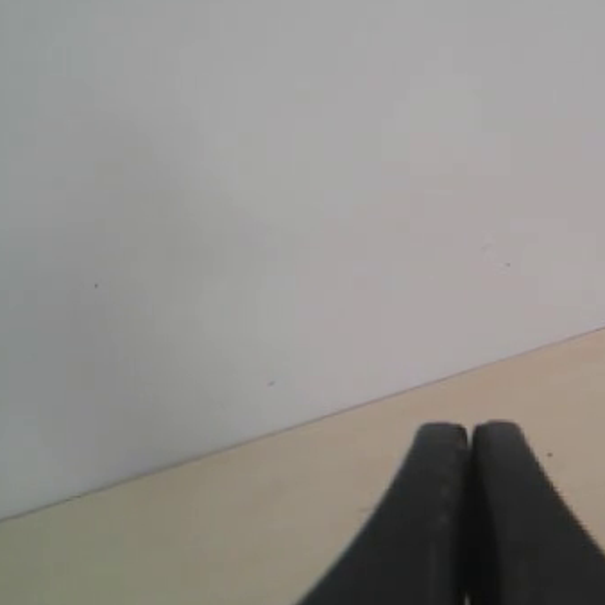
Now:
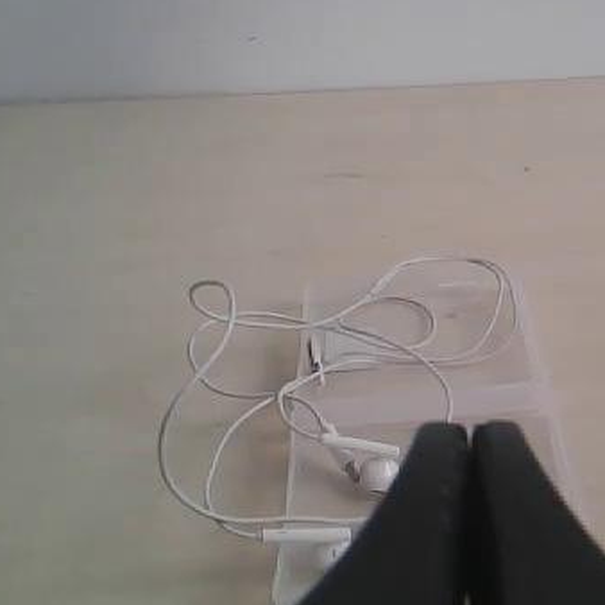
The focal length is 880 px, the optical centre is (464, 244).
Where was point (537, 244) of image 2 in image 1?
hidden
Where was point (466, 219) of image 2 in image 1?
hidden
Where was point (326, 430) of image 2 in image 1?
out of view
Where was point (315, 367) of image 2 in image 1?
out of view
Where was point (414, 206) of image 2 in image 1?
hidden
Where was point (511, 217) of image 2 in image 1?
hidden
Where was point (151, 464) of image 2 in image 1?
out of view
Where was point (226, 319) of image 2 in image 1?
out of view
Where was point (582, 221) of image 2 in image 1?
out of view
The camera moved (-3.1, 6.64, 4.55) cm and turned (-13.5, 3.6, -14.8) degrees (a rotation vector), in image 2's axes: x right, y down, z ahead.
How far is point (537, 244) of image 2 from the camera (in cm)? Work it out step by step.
Match in image 1: hidden, so can't triangulate
Depth by eye ≈ 50.3 cm
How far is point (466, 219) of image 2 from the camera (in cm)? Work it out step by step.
Match in image 1: hidden, so can't triangulate
Depth by eye ≈ 52.7 cm
